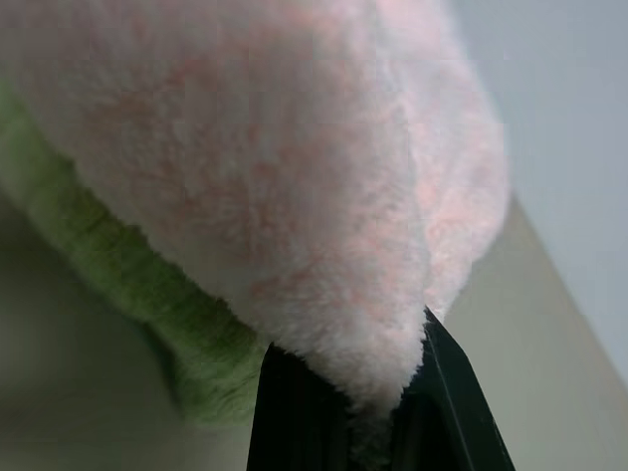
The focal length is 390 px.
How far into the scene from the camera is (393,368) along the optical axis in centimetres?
6.0

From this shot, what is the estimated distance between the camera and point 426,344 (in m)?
0.063

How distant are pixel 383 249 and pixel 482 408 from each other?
0.101 ft

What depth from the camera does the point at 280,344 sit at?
61mm

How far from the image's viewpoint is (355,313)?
0.059 m

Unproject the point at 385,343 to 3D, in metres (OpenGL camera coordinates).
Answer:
(0.011, -0.016, -0.060)

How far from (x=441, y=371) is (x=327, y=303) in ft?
0.071

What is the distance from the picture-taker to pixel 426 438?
0.198 ft

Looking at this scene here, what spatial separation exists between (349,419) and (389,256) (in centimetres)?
2.6

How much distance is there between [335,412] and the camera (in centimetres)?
5.9

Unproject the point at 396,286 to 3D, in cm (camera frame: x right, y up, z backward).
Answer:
(1.3, -0.8, -6.1)

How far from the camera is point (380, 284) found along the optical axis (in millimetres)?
59

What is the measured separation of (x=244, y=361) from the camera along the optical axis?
3.57 inches
